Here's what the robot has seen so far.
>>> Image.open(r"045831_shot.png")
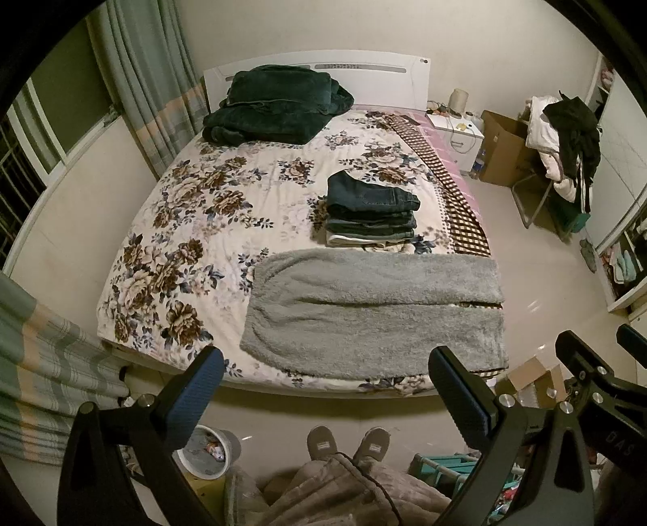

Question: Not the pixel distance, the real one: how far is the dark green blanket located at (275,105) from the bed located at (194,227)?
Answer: 89.1 cm.

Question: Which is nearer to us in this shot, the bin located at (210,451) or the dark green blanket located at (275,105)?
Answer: The bin.

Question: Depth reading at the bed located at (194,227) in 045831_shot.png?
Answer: 97.2 cm.

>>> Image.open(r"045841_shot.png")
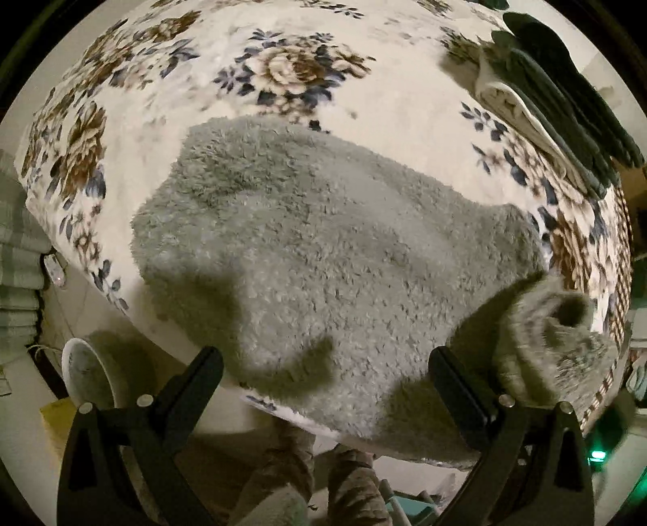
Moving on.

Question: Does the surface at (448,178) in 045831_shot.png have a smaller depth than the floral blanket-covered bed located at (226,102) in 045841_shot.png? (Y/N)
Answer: N.

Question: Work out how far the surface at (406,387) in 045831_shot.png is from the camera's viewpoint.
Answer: 69.2 cm.

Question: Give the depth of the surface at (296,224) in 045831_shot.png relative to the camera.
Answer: 96.3 cm.

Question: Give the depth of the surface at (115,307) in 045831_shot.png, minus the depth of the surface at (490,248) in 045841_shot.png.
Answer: 58.2 cm.

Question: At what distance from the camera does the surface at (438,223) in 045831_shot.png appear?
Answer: 93.1 cm.

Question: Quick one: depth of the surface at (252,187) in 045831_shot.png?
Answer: 108.1 cm.

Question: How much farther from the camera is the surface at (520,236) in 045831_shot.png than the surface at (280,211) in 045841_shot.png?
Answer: 132.5 cm.

